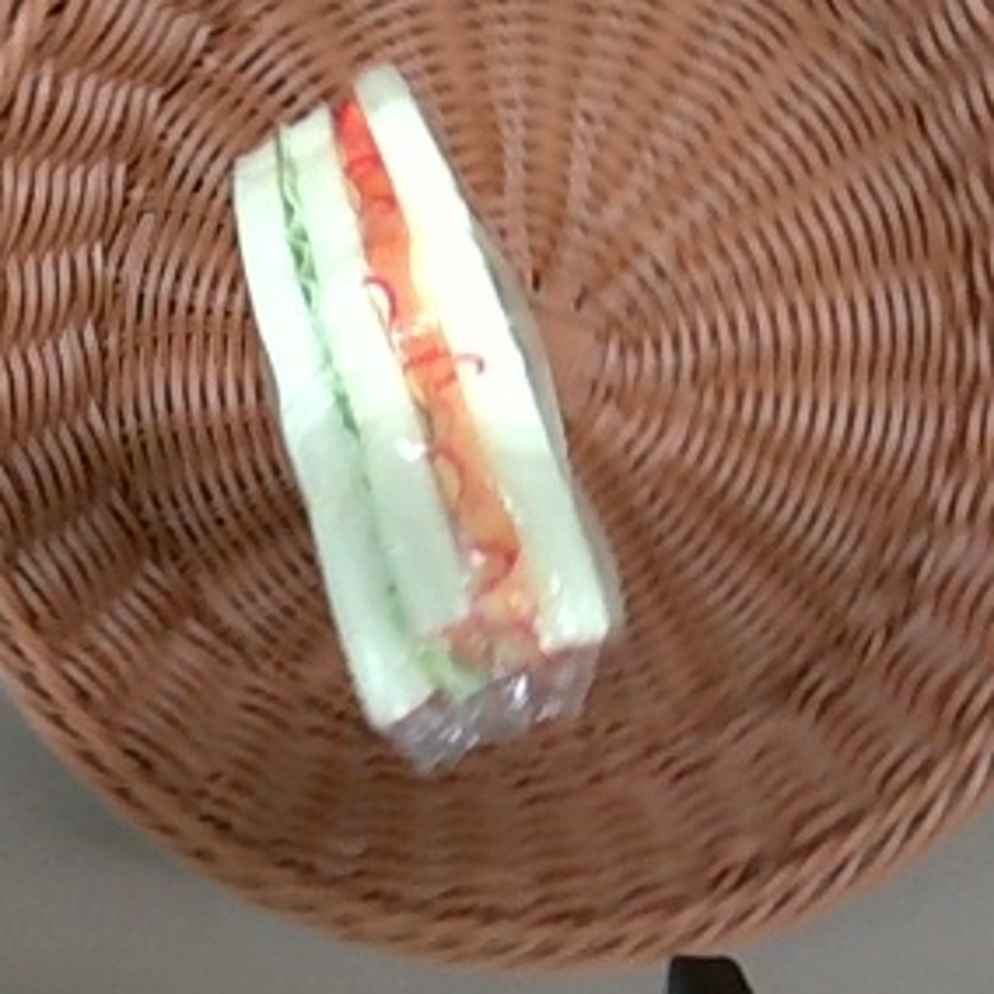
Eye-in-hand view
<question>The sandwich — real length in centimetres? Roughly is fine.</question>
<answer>13</answer>
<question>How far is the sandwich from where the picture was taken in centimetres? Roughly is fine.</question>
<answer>25</answer>
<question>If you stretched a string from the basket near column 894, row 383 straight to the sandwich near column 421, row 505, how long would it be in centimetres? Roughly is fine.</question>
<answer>16</answer>
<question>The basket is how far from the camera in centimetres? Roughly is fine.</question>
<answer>34</answer>
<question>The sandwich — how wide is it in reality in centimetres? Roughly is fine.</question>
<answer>5</answer>
